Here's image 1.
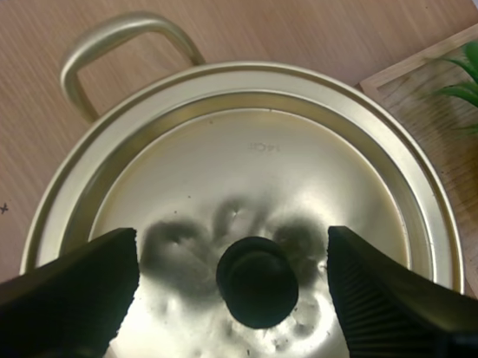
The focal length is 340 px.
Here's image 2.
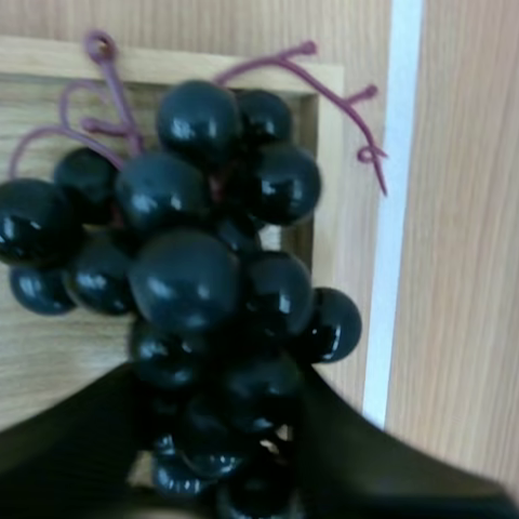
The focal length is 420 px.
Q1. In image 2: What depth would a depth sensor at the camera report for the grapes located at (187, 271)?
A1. 76 mm

